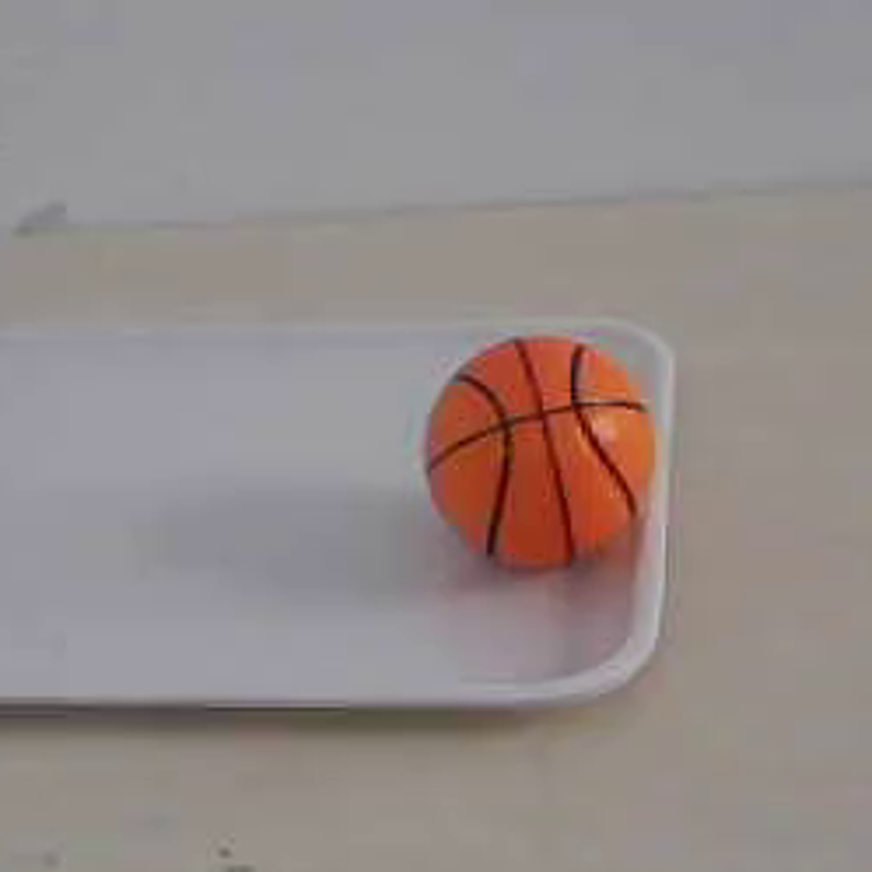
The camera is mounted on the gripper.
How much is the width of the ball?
58 mm
